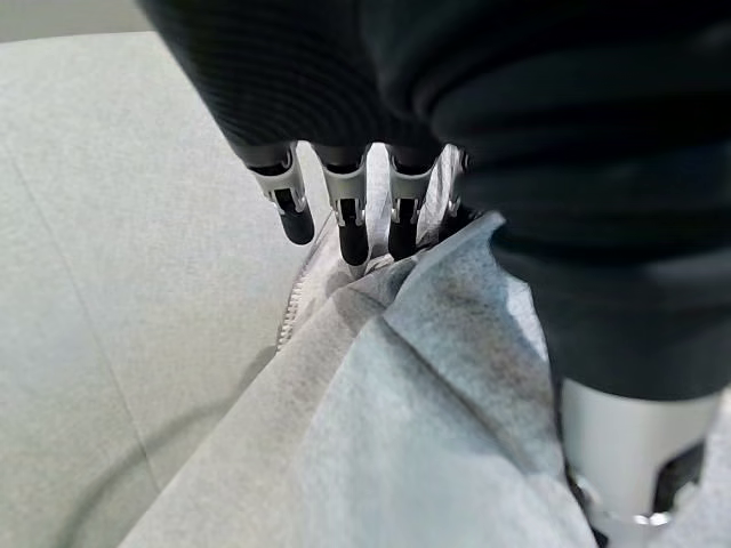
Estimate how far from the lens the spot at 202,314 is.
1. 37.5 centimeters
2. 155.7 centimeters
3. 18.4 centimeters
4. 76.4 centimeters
3
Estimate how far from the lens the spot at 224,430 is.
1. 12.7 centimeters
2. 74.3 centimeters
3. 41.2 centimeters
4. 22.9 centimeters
1
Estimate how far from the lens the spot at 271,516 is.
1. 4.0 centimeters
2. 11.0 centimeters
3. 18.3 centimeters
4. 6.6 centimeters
2
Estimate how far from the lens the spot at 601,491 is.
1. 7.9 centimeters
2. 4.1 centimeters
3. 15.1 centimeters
1
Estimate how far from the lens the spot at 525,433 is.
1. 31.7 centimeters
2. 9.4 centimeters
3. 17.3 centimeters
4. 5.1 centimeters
2
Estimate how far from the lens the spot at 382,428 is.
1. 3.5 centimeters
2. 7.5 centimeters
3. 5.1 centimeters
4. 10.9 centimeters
4
